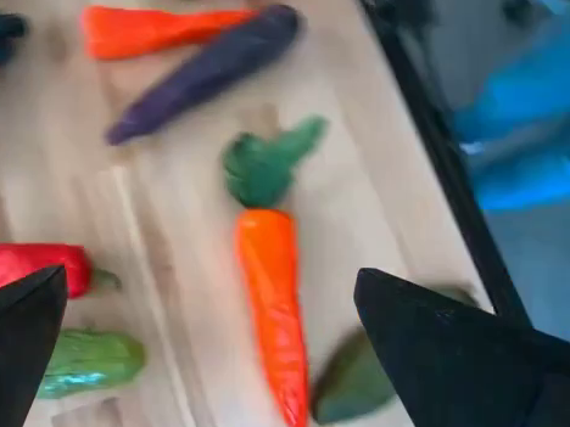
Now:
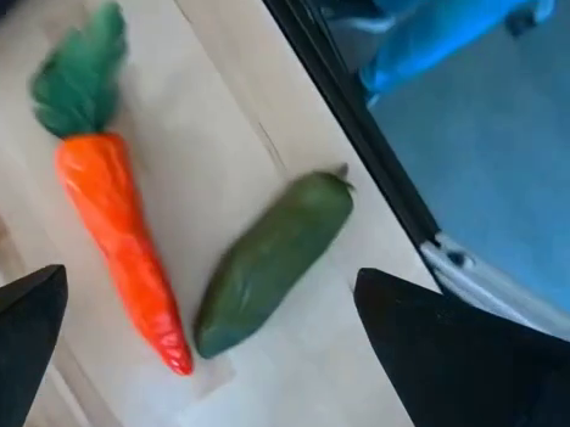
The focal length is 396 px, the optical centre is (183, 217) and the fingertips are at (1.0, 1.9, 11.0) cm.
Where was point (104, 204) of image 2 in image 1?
[270, 269]
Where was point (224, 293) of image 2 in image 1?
[353, 368]
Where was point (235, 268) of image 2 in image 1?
[367, 348]
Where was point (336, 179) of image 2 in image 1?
[467, 295]
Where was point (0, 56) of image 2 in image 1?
[199, 129]
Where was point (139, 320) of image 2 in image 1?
[270, 372]
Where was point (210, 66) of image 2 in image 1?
[364, 175]
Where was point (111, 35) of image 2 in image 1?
[308, 138]
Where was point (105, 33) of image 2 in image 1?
[307, 137]
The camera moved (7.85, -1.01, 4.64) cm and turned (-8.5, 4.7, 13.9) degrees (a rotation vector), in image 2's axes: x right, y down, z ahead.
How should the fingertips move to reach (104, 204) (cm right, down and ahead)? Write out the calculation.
Match in image 1: (270, 269)
Lens distortion: small
Corrected for the turn = (270, 269) rotated by (8.5, -4.7, -13.9) degrees = (239, 192)
Disparity in x = 239 - 104 = 135 px
Pixels from centre = 239 - 183 = 56 px
Depth = (focal length * move right - pixels from centre * move ahead) / disparity = (396 * 7.85 - 56 * 4.64) / 135 = (3108.6 - 259.84) / 135 = 2848.76 / 135 = 21.1 cm
Right of the camera = (x - centre x) * depth / focal length = (104 - 183) * 21.1 / 396 = -4.2 cm
Down from the camera = (y - centre y) * depth / focal length = (204 - 217) * 21.1 / 396 = -0.7 cm
From the fingertips = (right, down, depth) - fingertips = (-4.2, -0.7, 21.1) - (1.0, 1.9, 11.0) = (-5.2, -2.6, 10.1) cm
Between the fingers? no
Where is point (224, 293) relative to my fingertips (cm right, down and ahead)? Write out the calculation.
Match in image 1: (353, 368)
Lens distortion: small
Corrected for the turn = (353, 368) rotated by (8.5, -4.7, -13.9) degrees = (333, 263)
Disparity in x = 333 - 224 = 109 px
Pixels from centre = 333 - 183 = 150 px
Depth = (focal length * move right - pixels from centre * move ahead) / disparity = (396 * 7.85 - 150 * 4.64) / 109 = (3108.6 - 696) / 109 = 2412.6 / 109 = 22.1 cm
Right of the camera = (x - centre x) * depth / focal length = (224 - 183) * 22.1 / 396 = 2.3 cm
Down from the camera = (y - centre y) * depth / focal length = (293 - 217) * 22.1 / 396 = 4.2 cm
From the fingertips = (right, down, depth) - fingertips = (2.3, 4.2, 22.1) - (1.0, 1.9, 11.0) = (1.3, 2.3, 11.1) cm
Between the fingers? no
